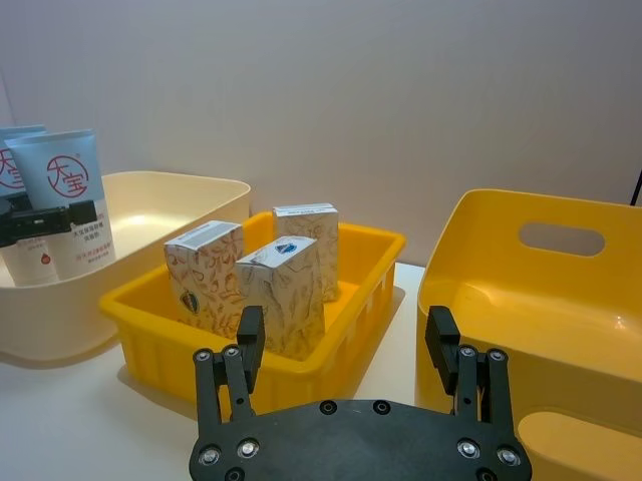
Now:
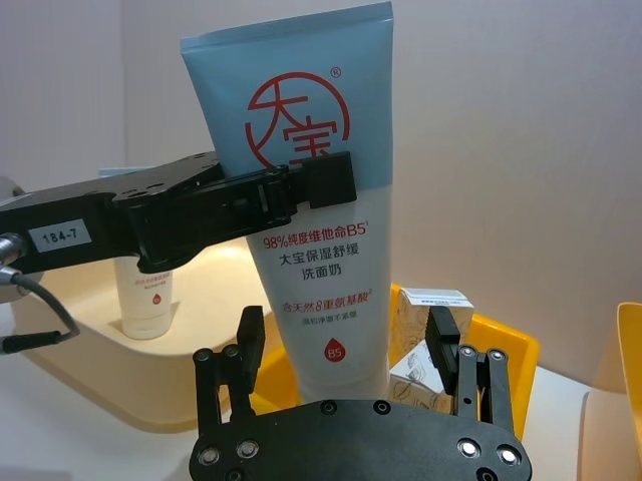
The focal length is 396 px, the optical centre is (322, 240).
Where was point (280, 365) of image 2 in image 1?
[154, 284]
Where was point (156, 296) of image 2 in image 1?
[45, 255]
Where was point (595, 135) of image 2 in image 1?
[429, 45]
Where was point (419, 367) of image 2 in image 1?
[263, 254]
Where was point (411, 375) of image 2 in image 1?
[254, 259]
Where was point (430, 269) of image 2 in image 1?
[321, 198]
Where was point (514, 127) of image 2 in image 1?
[363, 49]
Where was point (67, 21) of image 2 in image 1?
out of view
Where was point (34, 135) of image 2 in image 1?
out of view
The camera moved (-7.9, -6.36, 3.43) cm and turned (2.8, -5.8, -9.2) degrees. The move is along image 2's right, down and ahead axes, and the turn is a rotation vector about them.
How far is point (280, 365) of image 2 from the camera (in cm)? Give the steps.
Same point in image 1: (154, 284)
Lens distortion: small
Without the rotation = (154, 284) rotated by (-2.8, 5.8, 9.2) degrees = (193, 278)
Parallax in x = 193 - 280 = -87 px
Pixels from centre = 193 - 322 = -129 px
Depth = (focal length * move right - pixels from centre * move ahead) / parallax = (396 * (-7.9) - (-129) * 3.43) / (-87) = (-3128.4 - (-442.47)) / (-87) = -2685.93 / (-87) = 30.9 cm
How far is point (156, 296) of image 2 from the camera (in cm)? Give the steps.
Same point in image 1: (45, 255)
Lens distortion: small
Without the rotation = (45, 255) rotated by (-2.8, 5.8, 9.2) degrees = (100, 234)
Parallax in y = 234 - 296 = -62 px
Pixels from centre = 234 - 240 = -6 px
Depth = (focal length * move down - pixels from centre * move ahead) / parallax = (396 * (-6.36) - (-6) * 3.43) / (-62) = (-2518.56 - (-20.58)) / (-62) = -2497.98 / (-62) = 40.3 cm
